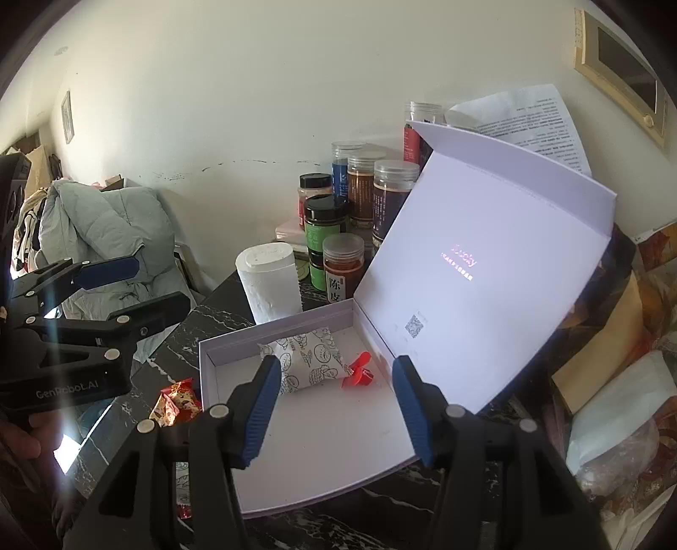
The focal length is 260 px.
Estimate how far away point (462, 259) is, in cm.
22.5
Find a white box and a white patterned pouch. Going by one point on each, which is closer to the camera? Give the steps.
White box: at (499, 235), depth ~ 19.3 cm
White patterned pouch: at (311, 358), depth ~ 30.4 cm
Comparison: 19.3 < 30.4
Answer: white box
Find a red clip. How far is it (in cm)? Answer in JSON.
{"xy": [360, 377], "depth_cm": 28.9}
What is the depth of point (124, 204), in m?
0.634
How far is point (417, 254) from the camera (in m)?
0.274
